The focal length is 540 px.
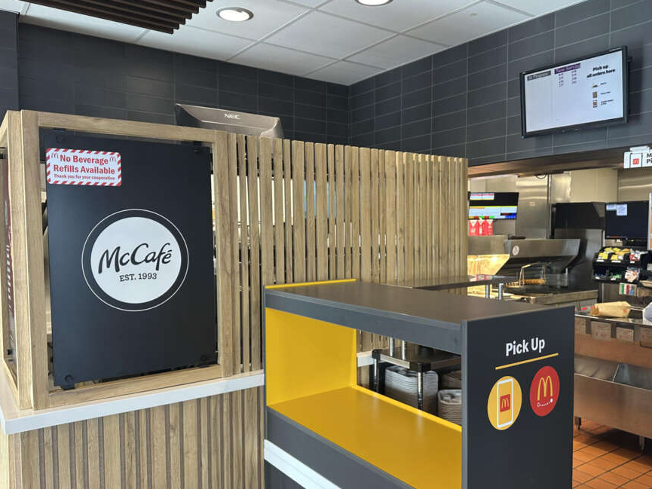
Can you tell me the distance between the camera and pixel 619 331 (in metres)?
3.92

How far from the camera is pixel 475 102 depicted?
14.9ft

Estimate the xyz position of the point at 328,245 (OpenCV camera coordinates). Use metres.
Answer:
(0.01, 0.00, 2.49)

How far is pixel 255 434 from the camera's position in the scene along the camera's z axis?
90.5 inches

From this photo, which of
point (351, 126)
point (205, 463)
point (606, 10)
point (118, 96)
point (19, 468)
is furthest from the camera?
point (351, 126)

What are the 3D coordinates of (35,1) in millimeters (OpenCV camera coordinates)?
(-1759, -1475, 3376)

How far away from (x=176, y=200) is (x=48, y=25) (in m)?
3.05

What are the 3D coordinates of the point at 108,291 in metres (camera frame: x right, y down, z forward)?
(-0.78, 0.17, 1.97)

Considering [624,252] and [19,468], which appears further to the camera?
[624,252]

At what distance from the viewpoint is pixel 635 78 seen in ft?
11.5

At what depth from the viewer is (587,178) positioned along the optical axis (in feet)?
20.5

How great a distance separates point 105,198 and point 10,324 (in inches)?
37.9

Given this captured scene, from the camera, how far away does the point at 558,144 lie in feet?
13.1

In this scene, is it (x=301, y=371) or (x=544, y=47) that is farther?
(x=544, y=47)

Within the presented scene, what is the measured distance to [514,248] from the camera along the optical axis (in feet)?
17.1

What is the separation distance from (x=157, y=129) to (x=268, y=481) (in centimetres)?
153

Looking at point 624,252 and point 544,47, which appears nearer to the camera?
point 544,47

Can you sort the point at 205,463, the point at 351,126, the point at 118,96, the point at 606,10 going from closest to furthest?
the point at 205,463 → the point at 606,10 → the point at 118,96 → the point at 351,126

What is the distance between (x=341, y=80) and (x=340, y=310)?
4.42 m

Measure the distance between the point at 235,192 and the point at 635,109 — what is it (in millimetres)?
2805

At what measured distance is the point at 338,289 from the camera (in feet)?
6.92

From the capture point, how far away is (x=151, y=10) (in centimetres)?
355

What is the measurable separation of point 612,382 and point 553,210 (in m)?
2.42
